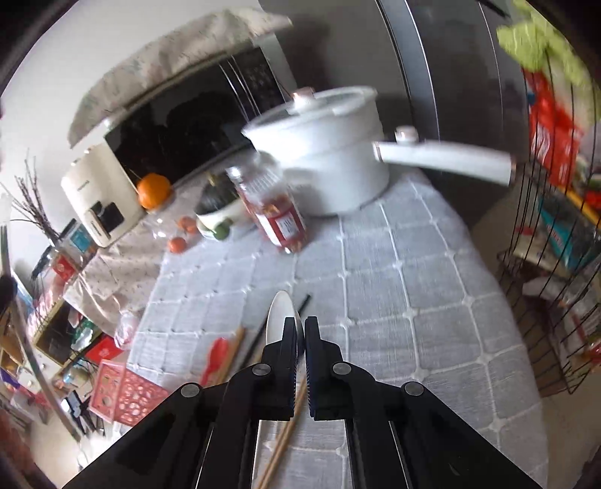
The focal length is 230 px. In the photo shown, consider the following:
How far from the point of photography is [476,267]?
0.223 meters

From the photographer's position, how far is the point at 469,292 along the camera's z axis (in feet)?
0.690

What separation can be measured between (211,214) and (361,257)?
26.5cm

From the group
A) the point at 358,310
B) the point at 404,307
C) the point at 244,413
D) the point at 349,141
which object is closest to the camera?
the point at 244,413

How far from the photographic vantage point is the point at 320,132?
10.40 inches

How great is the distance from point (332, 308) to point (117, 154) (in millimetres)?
589

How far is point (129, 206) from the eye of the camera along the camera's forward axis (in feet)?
1.728

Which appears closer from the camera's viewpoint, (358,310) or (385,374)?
(385,374)

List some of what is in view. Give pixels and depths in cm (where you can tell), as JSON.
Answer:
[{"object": "red spoon", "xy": [214, 359], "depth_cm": 26.8}, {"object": "tablecloth", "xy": [432, 286], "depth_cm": 23.6}, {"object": "pot", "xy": [327, 151], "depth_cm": 28.4}, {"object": "pink perforated basket", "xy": [126, 395], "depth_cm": 16.8}, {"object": "white spoon", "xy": [280, 316]}]

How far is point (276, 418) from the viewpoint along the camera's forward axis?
6.2 centimetres

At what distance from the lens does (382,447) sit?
0.138ft

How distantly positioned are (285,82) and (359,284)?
79.1 centimetres

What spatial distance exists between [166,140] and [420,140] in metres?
0.532

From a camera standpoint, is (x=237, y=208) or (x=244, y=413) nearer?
(x=244, y=413)

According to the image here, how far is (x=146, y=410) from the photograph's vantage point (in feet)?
0.608

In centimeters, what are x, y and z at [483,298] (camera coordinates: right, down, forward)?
(20.1, 3.7, 19.8)

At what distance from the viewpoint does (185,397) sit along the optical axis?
2.38 inches

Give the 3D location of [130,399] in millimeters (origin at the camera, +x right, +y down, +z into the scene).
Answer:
(-191, 149, 171)
